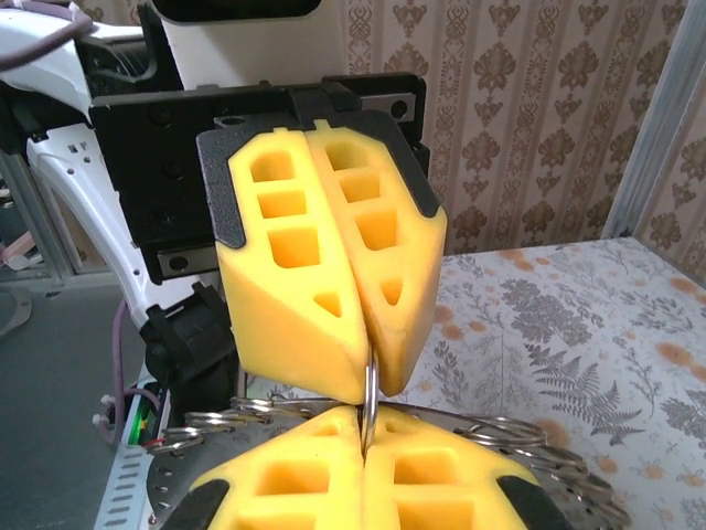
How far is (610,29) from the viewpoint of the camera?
2.150 feet

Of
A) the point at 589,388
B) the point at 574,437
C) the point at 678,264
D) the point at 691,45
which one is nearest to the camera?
the point at 574,437

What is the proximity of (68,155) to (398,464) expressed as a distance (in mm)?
439

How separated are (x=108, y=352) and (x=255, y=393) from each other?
21.3 centimetres

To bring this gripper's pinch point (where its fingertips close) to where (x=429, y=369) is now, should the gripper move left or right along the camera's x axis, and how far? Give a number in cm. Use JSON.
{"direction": "right", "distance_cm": 9.0}

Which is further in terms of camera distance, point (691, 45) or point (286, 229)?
point (691, 45)

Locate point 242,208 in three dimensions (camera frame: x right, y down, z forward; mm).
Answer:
(-24, -12, 91)

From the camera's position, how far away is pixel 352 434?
0.077 meters

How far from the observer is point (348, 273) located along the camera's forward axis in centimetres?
8.5

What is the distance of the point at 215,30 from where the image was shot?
121 mm

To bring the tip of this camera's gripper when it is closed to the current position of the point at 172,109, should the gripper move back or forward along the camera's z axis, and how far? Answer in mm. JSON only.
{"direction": "forward", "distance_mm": 21}

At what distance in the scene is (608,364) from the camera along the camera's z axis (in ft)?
1.776

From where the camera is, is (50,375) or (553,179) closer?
(50,375)

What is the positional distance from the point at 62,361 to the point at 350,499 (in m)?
0.618

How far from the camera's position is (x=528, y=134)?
73.2 centimetres

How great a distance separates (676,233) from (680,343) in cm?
28.4

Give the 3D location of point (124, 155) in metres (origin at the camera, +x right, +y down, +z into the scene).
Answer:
(-0.063, -0.030, 0.117)

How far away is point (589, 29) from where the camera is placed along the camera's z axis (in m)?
0.650

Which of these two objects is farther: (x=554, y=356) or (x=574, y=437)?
(x=554, y=356)

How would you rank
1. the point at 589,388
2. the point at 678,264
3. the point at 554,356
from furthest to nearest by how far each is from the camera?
1. the point at 678,264
2. the point at 554,356
3. the point at 589,388

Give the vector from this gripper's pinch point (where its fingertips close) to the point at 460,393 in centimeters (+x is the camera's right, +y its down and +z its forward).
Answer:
(12.1, 11.6, 41.2)

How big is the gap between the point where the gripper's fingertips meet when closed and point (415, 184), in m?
0.057

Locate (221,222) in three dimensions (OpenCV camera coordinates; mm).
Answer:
(-28, -9, 89)

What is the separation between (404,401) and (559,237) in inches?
22.05

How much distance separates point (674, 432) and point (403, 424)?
53.0 centimetres

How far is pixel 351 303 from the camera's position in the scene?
81 mm

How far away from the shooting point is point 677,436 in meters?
0.456
